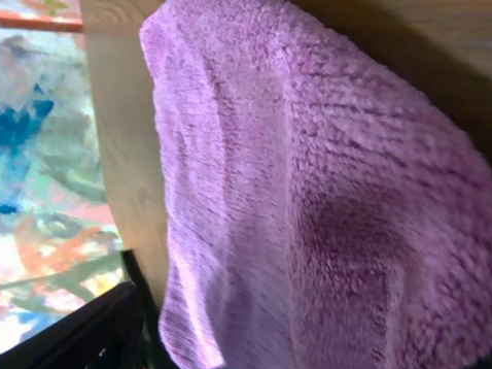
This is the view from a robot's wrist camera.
- the purple cloth at x=359, y=264 distance from fingertips: 30 mm.
